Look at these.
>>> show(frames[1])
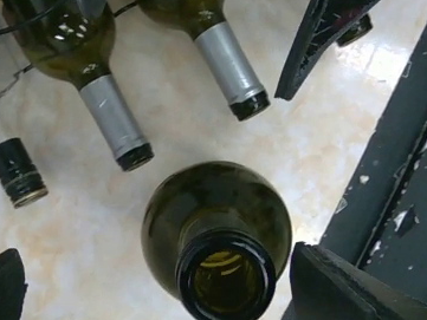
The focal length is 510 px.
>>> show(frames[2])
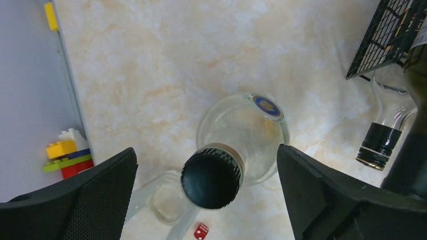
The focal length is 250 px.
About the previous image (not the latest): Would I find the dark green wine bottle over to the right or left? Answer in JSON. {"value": "left"}
